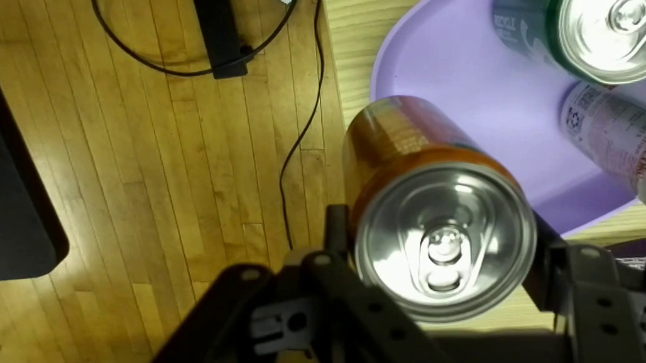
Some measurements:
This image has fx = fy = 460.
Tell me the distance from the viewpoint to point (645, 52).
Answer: 182 millimetres
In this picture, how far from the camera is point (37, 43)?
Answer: 1095 millimetres
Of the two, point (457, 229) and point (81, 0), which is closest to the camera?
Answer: point (457, 229)
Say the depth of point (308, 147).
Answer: 1129 millimetres
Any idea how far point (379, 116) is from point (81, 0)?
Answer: 1094 millimetres
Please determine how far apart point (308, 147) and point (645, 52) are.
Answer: 962 millimetres
